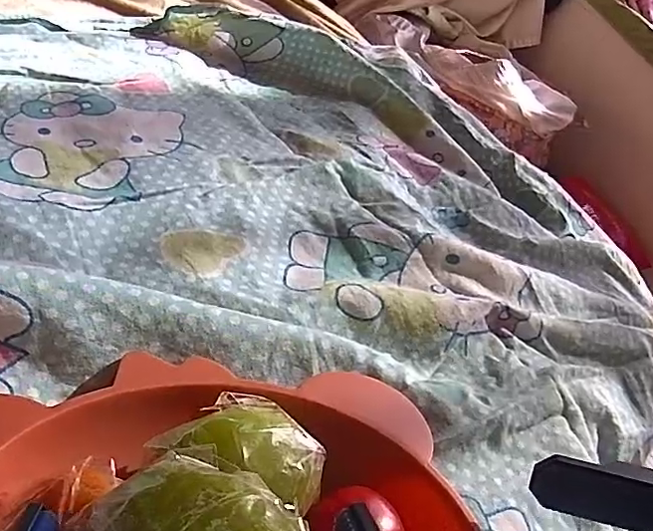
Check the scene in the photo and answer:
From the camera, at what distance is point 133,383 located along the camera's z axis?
16.8 cm

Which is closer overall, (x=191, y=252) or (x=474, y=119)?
(x=191, y=252)

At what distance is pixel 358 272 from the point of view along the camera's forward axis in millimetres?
276

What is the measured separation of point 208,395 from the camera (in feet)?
0.573

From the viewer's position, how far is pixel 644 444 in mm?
278

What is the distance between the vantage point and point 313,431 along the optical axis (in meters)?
0.183

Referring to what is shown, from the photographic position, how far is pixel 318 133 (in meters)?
0.367

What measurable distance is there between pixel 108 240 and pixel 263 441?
11.7 cm

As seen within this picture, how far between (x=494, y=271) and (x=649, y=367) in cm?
10.9

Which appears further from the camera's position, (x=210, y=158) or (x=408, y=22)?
(x=408, y=22)

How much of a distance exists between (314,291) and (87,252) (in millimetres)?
87

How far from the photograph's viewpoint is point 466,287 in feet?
0.925

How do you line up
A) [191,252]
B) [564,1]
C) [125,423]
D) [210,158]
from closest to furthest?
[125,423] → [191,252] → [210,158] → [564,1]

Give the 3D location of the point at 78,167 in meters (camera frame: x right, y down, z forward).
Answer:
(-0.107, -0.046, 0.254)

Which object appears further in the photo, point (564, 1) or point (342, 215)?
point (564, 1)

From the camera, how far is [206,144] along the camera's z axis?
0.308m

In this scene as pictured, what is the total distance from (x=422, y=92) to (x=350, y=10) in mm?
1062

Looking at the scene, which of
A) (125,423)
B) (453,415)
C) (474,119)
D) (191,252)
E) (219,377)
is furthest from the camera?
(474,119)

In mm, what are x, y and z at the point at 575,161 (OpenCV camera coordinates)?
(691, -300, 1580)

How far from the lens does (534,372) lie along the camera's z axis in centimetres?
25.3

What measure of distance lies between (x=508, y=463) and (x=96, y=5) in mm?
431

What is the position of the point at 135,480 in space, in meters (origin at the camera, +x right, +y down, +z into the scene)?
(-0.035, 0.040, 0.105)

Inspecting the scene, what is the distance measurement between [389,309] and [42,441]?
143 mm
